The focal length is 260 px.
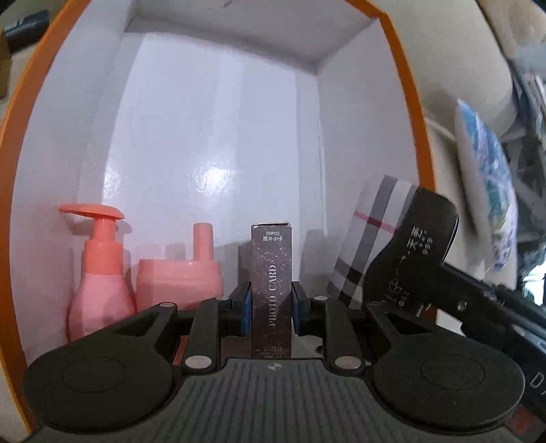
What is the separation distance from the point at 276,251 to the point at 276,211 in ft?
0.285

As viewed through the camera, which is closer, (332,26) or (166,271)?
(166,271)

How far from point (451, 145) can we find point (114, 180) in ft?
2.062

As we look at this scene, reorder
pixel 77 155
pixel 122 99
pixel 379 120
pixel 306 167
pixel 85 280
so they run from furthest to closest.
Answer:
pixel 306 167, pixel 379 120, pixel 122 99, pixel 77 155, pixel 85 280

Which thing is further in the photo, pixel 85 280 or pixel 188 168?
pixel 188 168

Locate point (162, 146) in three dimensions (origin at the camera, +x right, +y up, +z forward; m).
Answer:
(-0.082, 0.061, 0.171)

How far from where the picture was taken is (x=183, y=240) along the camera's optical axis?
173 millimetres

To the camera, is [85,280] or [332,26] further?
[332,26]

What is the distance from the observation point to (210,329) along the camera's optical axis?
0.252 feet

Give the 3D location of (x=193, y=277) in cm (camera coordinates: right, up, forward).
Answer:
(-4.3, -2.7, 13.1)

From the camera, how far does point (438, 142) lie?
41.7 centimetres

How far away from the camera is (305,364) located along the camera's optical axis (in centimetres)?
6.0

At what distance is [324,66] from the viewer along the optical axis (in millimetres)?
244

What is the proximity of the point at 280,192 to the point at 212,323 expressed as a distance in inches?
6.05

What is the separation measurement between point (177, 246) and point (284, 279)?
0.278ft

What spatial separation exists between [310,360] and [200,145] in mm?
173

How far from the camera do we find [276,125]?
0.223m

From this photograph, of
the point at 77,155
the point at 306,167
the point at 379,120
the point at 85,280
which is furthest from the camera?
the point at 306,167

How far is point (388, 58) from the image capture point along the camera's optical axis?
0.167 meters

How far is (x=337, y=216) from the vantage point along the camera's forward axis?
23.1 cm

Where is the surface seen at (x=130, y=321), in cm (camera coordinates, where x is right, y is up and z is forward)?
(-5.0, -3.4, 7.5)

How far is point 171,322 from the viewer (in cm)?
8.2

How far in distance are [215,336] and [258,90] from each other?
0.220 meters
